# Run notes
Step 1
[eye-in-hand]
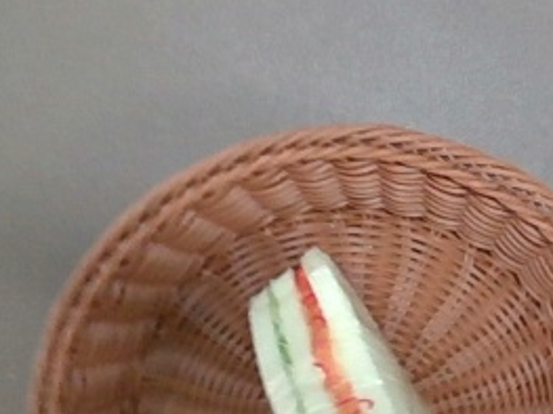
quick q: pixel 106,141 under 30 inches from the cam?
yep
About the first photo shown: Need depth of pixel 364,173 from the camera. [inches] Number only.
14.4
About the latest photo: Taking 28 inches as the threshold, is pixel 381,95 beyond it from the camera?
nope
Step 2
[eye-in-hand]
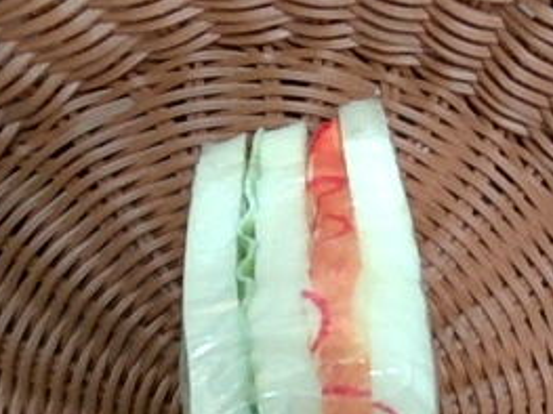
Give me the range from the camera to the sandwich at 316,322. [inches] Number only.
5.8
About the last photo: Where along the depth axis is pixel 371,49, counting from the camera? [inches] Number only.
9.0
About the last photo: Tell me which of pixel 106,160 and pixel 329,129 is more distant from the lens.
pixel 106,160
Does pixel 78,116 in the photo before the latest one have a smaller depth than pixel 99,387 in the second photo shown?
nope
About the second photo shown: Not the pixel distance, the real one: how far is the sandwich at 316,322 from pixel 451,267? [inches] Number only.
3.5
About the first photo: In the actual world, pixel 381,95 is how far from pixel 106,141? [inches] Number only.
5.4
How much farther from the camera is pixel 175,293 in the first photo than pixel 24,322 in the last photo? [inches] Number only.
6.4
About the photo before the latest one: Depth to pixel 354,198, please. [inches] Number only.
15.2
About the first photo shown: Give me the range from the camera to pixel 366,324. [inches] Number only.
13.7
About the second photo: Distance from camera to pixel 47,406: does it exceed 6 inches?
yep
